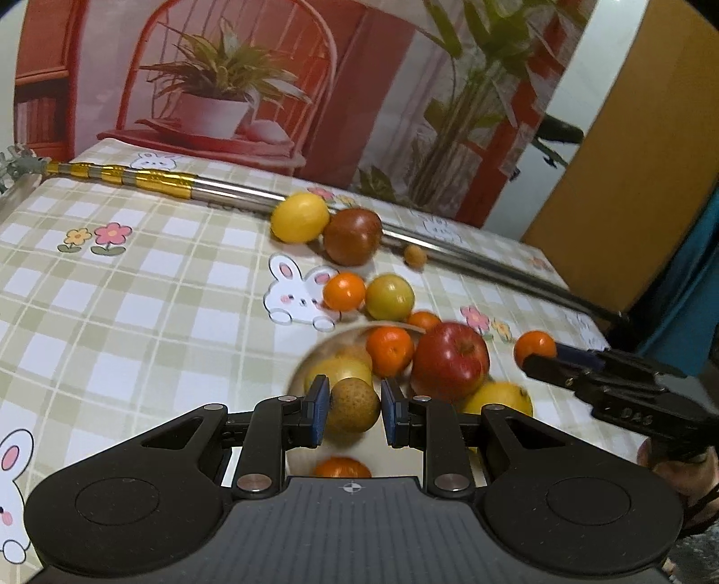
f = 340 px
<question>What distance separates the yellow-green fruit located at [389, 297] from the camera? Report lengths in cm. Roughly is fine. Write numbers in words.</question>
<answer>Twenty-nine centimetres.</answer>
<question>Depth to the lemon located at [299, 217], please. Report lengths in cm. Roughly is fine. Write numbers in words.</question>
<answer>Thirty-two centimetres.</answer>
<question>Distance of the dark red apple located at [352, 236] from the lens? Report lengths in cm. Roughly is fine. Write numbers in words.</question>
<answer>Thirty-three centimetres.</answer>
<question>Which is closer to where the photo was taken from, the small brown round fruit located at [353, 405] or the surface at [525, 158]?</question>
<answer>The small brown round fruit located at [353, 405].</answer>
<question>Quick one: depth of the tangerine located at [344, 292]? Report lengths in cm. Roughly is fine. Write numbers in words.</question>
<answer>Twenty-nine centimetres.</answer>
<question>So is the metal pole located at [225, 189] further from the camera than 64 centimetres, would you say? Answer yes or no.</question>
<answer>No.</answer>
